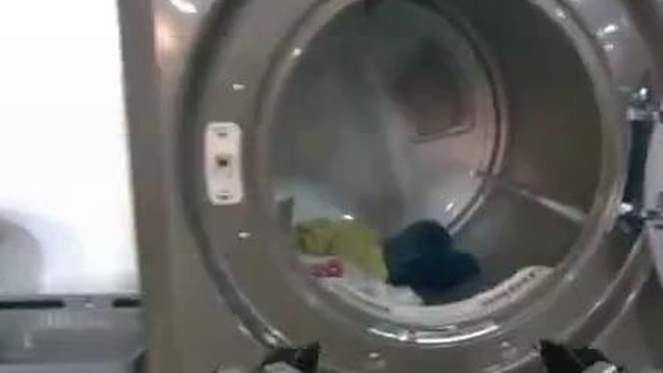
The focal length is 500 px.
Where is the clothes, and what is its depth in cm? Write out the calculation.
Pixel: (373, 255)
Endpoints: (298, 225), (382, 253)
Size in pixels = √((382 - 298)² + (253 - 225)²) = 89 px
Actual size ≈ 3.3 cm
Distance from the camera = focal length × actual size / size in pixels = 500 × 3.3 / 89 = 18.5 cm
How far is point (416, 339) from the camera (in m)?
0.100
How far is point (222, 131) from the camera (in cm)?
8.5
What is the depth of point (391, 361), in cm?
9.9
